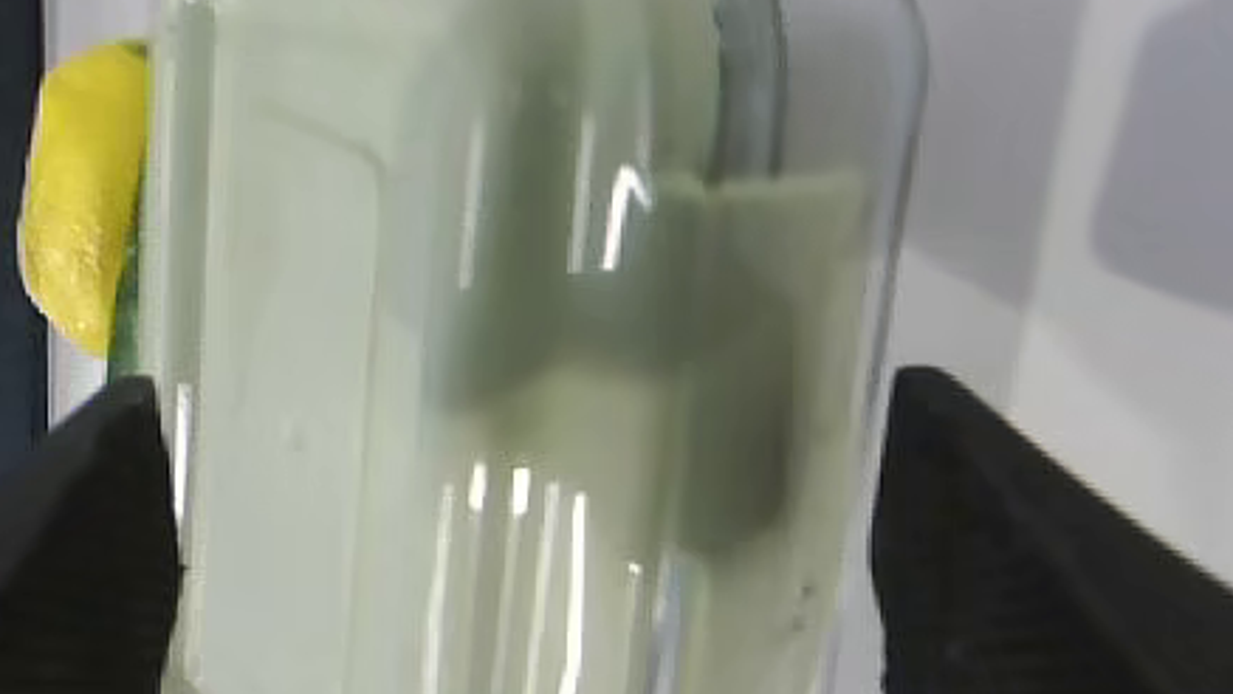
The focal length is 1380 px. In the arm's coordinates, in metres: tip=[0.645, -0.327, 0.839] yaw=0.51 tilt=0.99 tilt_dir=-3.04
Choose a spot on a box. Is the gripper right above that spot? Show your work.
Box: at (466, 255)
Spot straight below the gripper: (514, 465)
Offset right in the picture ≈ -0.001 m
Offset up in the picture ≈ 0.019 m
Picture right, in the arm's axes = (cos(yaw), sin(yaw)) = (cos(0.51), sin(0.51)) = (0.873, 0.488)
Picture up, in the arm's axes = (-sin(yaw), cos(yaw)) = (-0.488, 0.873)
Move = offset right · picture right + offset up · picture up = -0.001 · (0.873, 0.488) + 0.019 · (-0.488, 0.873) = (-0.010, 0.016) m
New position = tip + move = (0.645, -0.327) + (-0.010, 0.016) = (0.635, -0.311) m
Distance to move = √((-0.010)² + 0.016²) = 0.019 m
Lined up (within 0.02 m)? 0.019 < 0.02, so yes
